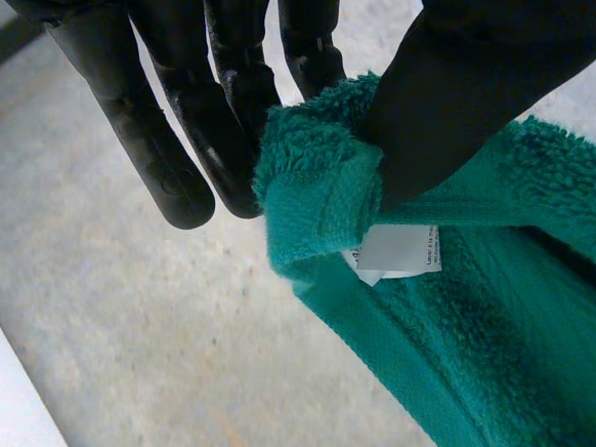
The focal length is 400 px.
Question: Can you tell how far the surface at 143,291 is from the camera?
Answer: 78.2 cm

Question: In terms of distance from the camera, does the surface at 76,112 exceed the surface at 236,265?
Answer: Yes

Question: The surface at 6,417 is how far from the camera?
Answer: 63.7 cm

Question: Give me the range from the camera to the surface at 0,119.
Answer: 103.8 cm

